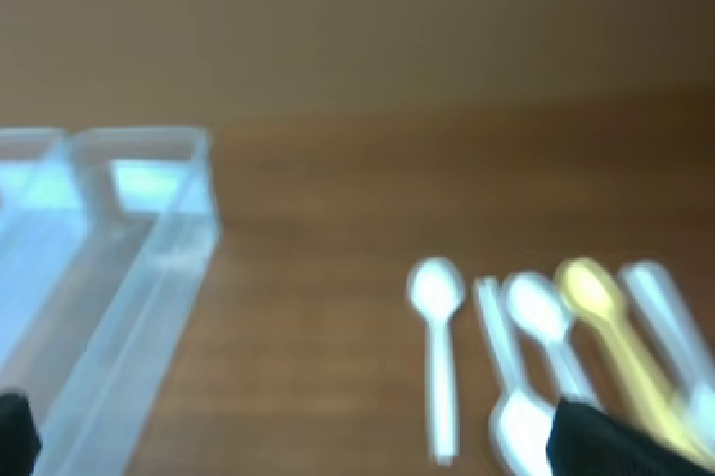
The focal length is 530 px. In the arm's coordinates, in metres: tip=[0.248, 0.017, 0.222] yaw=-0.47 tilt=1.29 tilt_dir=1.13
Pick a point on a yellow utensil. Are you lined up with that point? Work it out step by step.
Yellow utensil: at (593, 293)
Going straight down, the gripper lands: below the picture
Error right in the picture ~ 0.196 m
Error up in the picture ~ 0.212 m
Picture right, in the arm's axes = (cos(yaw), sin(yaw)) = (cos(-0.47), sin(-0.47)) = (0.892, -0.453)
Picture up, in the arm's axes = (-sin(yaw), cos(yaw)) = (0.453, 0.892)
Move = error right * picture right + error up * picture up = 0.196 * (0.892, -0.453) + 0.212 * (0.453, 0.892) = (0.271, 0.100) m
New position = tip + move = (0.248, 0.017) + (0.271, 0.100) = (0.519, 0.117) m
Length of the move = sqrt(0.271**2 + 0.100**2) = 0.289 m
Lined up (within 0.02 m)? 0.289 >= 0.02, so no
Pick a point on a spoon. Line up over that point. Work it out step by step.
Spoon: at (436, 282)
Going straight down, the gripper lands: below the picture
Error right in the picture ~ 0.089 m
Error up in the picture ~ 0.242 m
Picture right, in the arm's axes = (cos(yaw), sin(yaw)) = (cos(-0.47), sin(-0.47)) = (0.892, -0.453)
Picture up, in the arm's axes = (-sin(yaw), cos(yaw)) = (0.453, 0.892)
Move = error right * picture right + error up * picture up = 0.089 * (0.892, -0.453) + 0.242 * (0.453, 0.892) = (0.189, 0.176) m
New position = tip + move = (0.248, 0.017) + (0.189, 0.176) = (0.437, 0.193) m
Length of the move = sqrt(0.189**2 + 0.176**2) = 0.258 m
Lined up before the move (within 0.02 m)? 0.258 >= 0.02, so no
